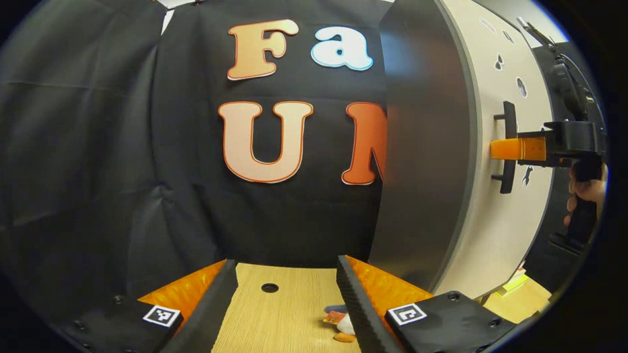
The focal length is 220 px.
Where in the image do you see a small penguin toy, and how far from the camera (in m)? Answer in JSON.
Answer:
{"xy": [341, 326], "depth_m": 0.413}

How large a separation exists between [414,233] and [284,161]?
0.499 m

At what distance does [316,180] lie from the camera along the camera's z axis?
76.1 centimetres

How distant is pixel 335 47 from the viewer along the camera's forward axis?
2.314 feet

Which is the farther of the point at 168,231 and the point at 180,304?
the point at 168,231

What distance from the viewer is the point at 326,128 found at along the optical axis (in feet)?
2.401

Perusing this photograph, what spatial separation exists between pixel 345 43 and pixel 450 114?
63.7cm

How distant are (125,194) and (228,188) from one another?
0.390 m

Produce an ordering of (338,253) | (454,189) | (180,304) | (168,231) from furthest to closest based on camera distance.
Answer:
(338,253) → (168,231) → (454,189) → (180,304)

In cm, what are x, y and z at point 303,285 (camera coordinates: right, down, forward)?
(-2.7, 44.2, 68.2)

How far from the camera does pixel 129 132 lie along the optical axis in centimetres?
51.6

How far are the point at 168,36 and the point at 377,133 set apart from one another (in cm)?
99.1

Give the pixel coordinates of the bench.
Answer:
(273,336)

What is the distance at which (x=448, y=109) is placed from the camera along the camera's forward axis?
30.6cm

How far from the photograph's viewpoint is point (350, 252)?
82.3 centimetres

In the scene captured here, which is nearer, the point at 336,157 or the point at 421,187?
the point at 421,187

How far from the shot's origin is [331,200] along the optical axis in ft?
2.550

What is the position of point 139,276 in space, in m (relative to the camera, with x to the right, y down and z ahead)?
(-0.610, 0.431, 0.508)

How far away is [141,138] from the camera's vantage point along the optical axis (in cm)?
57.0
